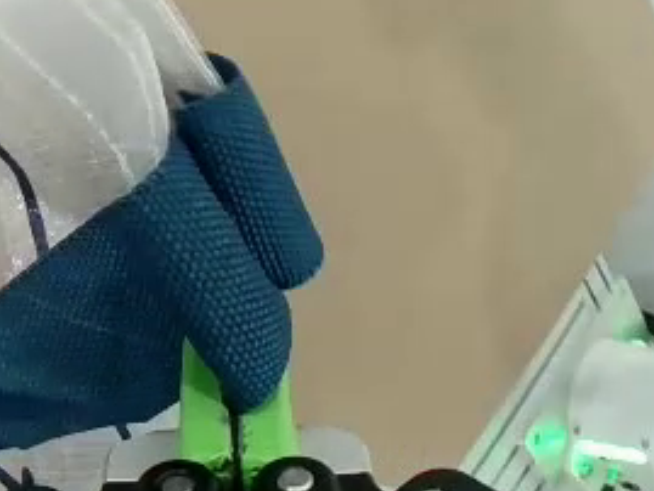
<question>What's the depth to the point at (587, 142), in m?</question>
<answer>about 0.65 metres</answer>
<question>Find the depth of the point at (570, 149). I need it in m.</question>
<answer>about 0.64 metres</answer>
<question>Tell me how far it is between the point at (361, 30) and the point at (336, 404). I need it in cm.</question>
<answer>about 22 centimetres</answer>
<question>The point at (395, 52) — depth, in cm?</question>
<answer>about 54 centimetres</answer>
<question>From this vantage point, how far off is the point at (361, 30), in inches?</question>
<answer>about 20 inches</answer>
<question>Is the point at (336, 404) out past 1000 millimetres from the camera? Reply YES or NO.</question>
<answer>NO</answer>
